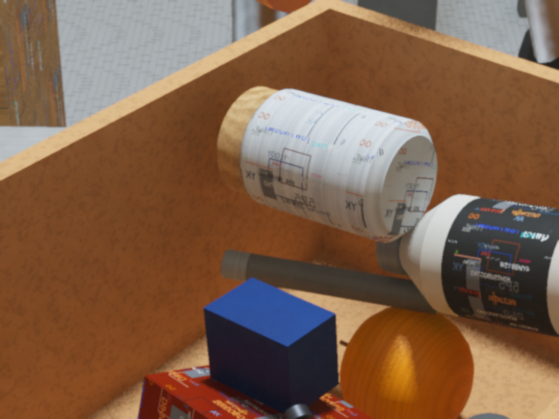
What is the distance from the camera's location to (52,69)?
2.20m

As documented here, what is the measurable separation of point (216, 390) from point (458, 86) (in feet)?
0.78

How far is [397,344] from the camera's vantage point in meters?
0.71

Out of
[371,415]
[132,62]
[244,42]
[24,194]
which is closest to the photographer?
[24,194]

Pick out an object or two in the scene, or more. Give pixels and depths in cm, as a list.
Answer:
- jar (328, 161): 67.6 cm
- marker (325, 280): 73.1 cm

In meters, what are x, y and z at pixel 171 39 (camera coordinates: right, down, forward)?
(-0.247, -0.389, 3.257)

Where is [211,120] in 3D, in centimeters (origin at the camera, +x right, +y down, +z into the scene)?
(-3.6, -4.8, 76.3)

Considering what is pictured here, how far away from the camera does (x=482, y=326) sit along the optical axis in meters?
0.84

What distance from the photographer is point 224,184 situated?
0.79 meters

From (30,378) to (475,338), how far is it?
0.867ft

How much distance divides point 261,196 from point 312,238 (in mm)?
179

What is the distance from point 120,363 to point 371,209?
7.31 inches

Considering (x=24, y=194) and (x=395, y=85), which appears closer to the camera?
(x=24, y=194)

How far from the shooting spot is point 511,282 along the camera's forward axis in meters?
0.65

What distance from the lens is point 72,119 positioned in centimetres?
293.0

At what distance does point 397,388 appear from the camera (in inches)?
27.83

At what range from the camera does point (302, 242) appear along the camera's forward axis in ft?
2.89

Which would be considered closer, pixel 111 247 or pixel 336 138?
pixel 336 138
